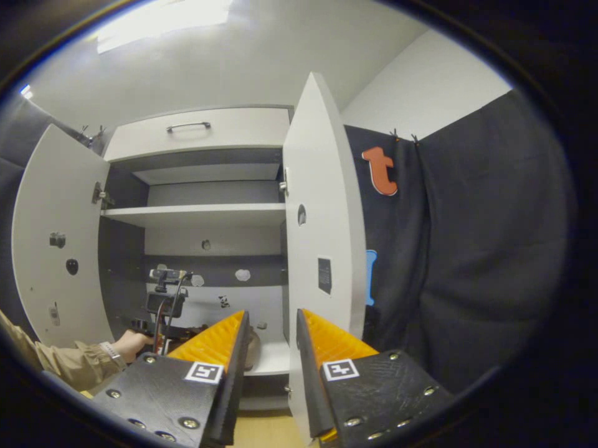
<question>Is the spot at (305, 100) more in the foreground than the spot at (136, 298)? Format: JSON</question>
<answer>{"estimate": true}</answer>
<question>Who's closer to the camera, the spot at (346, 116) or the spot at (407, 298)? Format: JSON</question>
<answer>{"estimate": "spot at (407, 298)"}</answer>
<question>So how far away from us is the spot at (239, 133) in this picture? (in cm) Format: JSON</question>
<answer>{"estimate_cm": 40.2}</answer>
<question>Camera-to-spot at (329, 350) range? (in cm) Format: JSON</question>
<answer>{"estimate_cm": 8.8}</answer>
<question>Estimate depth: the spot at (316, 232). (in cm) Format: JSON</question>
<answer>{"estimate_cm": 22.5}</answer>
